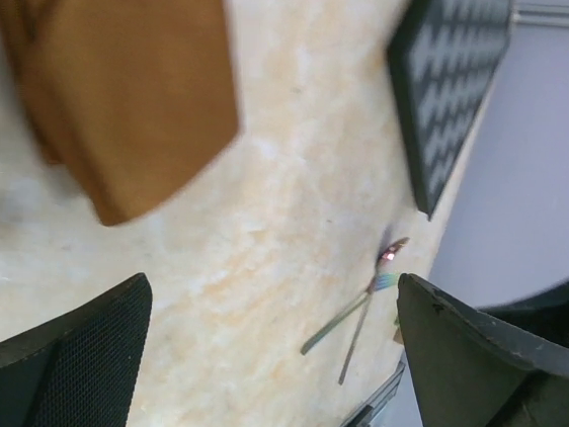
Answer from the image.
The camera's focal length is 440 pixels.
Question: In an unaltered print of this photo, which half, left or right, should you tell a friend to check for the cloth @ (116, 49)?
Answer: left

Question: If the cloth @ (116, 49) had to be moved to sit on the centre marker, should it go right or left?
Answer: right

